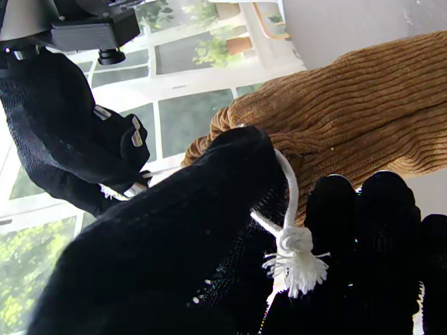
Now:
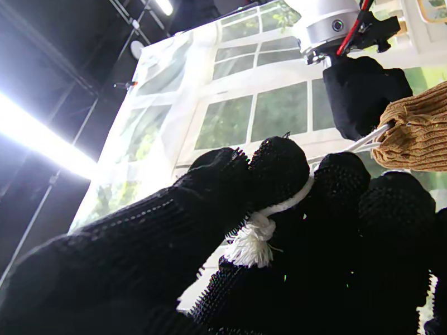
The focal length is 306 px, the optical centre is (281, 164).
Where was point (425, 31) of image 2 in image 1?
[269, 47]
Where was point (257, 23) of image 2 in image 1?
hidden
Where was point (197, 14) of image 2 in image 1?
hidden
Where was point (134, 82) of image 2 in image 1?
out of view
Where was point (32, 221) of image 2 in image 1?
out of view
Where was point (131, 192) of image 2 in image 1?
out of view
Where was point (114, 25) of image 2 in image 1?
out of view
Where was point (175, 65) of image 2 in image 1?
out of view
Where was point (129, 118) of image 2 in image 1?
out of view
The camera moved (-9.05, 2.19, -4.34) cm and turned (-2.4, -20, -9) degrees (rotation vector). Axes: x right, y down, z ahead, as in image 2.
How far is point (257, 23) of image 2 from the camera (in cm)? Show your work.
Match in image 1: hidden, so can't triangulate
Depth: about 110.9 cm
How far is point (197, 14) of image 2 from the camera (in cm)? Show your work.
Match in image 1: hidden, so can't triangulate
Depth: about 382.9 cm
